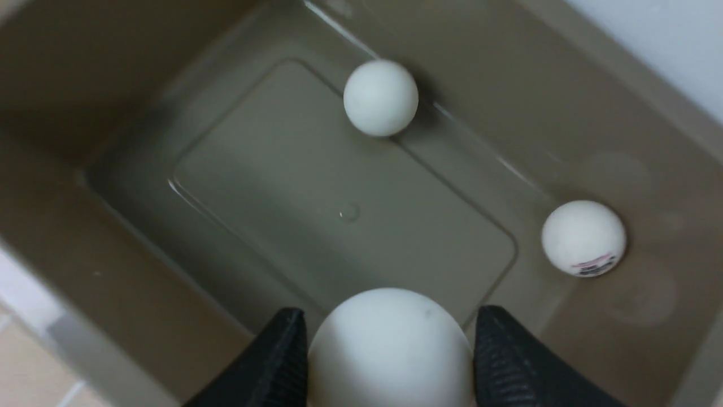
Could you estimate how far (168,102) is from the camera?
279 mm

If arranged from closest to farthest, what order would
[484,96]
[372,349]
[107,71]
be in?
[372,349]
[107,71]
[484,96]

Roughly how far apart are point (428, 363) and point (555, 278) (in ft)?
0.655

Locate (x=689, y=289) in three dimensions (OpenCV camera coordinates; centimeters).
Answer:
(13.6, 3.3, 22.1)

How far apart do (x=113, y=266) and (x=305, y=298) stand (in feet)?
0.299

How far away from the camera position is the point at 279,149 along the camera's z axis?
28.3 centimetres

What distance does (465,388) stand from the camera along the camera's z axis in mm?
111

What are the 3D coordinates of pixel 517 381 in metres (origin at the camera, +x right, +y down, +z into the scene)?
(0.025, 0.029, 0.088)

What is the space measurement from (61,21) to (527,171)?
0.786 ft

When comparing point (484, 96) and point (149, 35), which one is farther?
point (484, 96)

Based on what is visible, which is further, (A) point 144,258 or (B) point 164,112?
(B) point 164,112

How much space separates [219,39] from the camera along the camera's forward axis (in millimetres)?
289

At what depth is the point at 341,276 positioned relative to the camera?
27.0cm

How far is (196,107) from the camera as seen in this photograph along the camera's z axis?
0.282 metres

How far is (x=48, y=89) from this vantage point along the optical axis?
22.0cm

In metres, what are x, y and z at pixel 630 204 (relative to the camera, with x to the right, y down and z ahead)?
(0.136, -0.004, 0.271)

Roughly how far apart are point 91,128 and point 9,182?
58mm

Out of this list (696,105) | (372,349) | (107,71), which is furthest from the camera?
(107,71)

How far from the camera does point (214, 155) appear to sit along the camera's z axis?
277 millimetres

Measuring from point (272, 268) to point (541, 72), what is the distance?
0.546ft

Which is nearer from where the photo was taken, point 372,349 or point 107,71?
point 372,349

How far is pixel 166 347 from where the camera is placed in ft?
0.619

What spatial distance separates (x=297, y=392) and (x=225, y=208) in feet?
0.598
